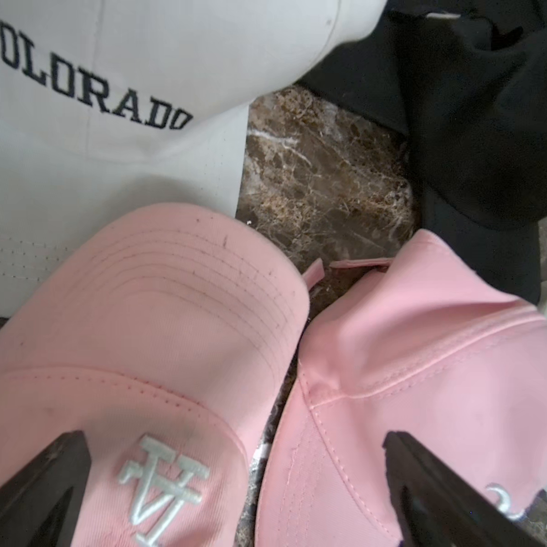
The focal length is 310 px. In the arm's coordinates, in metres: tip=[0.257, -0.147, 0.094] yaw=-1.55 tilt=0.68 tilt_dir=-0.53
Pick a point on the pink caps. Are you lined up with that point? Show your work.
Pink caps: pixel (131, 331)
Spot straight below the gripper: (175, 381)
Offset right in the picture ≈ -0.028 m
Offset up in the picture ≈ 0.032 m
Picture right, in the arm's axes = (cos(yaw), sin(yaw)) = (cos(-1.55), sin(-1.55)) = (0.021, -1.000)
Picture up, in the arm's axes = (-sin(yaw), cos(yaw)) = (1.000, 0.021)
Move = offset right · picture right + offset up · picture up = -0.028 · (0.021, -1.000) + 0.032 · (1.000, 0.021) = (0.031, 0.029) m
Goal = tip + move = (0.257, -0.147) + (0.031, 0.029) = (0.288, -0.118) m
Distance to move = √(0.031² + 0.029²) = 0.042 m
Lined up (within 0.02 m)? 0.042 ≥ 0.02, so no
